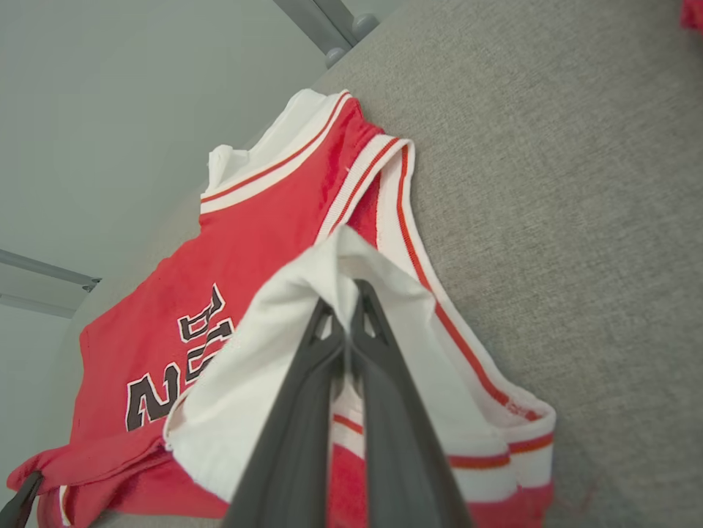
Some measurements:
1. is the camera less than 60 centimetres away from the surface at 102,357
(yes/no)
Yes
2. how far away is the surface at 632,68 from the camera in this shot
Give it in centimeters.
Approx. 13.1 centimetres
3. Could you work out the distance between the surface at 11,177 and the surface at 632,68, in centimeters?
Approx. 95.5 centimetres
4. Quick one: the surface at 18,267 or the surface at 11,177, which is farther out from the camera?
The surface at 18,267
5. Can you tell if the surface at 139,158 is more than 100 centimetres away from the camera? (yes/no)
No
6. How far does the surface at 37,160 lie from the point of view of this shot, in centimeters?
Approx. 64.3 centimetres
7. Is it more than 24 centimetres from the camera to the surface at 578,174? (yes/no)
No
